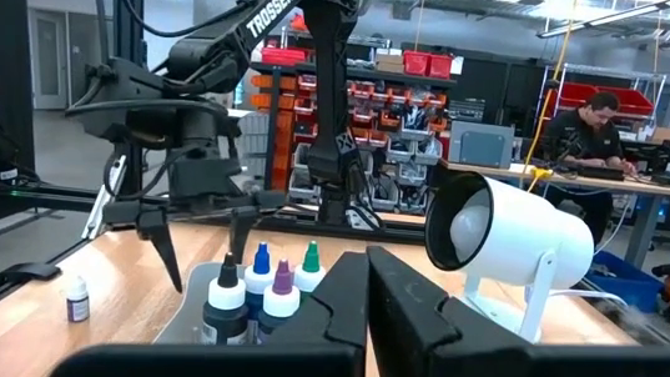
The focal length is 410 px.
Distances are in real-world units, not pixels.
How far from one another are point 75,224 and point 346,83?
9.106 ft

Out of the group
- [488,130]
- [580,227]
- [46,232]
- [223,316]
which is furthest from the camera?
[46,232]

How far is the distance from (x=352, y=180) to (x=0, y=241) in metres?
2.592

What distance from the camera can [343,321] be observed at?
0.214 feet

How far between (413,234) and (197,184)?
0.456 metres

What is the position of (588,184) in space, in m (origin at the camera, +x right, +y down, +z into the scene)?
(1.431, -0.024, 2.300)

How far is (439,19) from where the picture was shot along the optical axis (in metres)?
4.674

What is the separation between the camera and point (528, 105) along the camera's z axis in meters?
4.589

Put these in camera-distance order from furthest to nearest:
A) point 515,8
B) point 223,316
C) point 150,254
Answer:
1. point 515,8
2. point 150,254
3. point 223,316

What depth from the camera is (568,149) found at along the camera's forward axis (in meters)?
2.753

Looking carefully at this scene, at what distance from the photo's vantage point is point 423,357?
61mm

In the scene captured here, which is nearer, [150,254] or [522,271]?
[522,271]

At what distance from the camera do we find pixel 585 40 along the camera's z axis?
476.1 centimetres

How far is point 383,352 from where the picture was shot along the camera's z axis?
8.5 cm

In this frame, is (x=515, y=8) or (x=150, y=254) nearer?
(x=150, y=254)

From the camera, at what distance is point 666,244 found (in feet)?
10.987

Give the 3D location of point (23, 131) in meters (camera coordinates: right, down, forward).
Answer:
(-2.029, -0.369, 2.567)

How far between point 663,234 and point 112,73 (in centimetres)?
420.6

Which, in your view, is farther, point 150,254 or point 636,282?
point 636,282

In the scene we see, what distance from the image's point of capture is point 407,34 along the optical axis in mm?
4716

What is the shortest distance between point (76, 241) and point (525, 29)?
5.151m

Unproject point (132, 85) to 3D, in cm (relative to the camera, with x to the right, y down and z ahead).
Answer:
(-18.8, -9.6, 37.2)

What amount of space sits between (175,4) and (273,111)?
2.937 m
